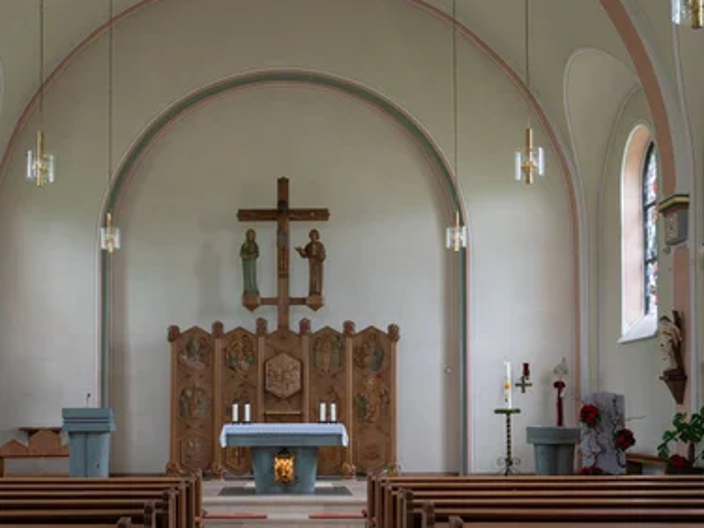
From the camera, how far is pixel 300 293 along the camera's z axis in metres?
17.7

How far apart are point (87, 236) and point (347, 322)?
13.1 feet

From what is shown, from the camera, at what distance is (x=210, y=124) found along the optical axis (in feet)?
58.9

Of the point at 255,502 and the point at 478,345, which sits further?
the point at 478,345

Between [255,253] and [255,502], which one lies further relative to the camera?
[255,253]

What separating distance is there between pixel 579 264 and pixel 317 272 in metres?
3.77

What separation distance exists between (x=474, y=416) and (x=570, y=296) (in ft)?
7.39

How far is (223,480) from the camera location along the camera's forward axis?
16905 millimetres

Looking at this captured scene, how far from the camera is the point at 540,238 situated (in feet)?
58.5

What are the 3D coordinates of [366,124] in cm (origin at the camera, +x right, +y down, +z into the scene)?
(21, -207, 1804)

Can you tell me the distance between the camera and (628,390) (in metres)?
16.1

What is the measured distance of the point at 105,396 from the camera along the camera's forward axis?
56.6 feet

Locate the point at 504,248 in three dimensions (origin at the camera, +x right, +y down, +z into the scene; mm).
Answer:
(2213, -231, 17773)

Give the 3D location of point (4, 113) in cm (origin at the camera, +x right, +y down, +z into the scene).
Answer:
(-489, -213, 1687)

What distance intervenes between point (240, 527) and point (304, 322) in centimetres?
530

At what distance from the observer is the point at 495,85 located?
58.8ft

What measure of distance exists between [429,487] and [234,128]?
9.57 m

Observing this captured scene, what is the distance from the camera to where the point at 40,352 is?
17242mm

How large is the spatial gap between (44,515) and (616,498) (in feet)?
12.8

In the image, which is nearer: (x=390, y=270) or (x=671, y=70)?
(x=671, y=70)

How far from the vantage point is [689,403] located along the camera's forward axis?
1335 cm
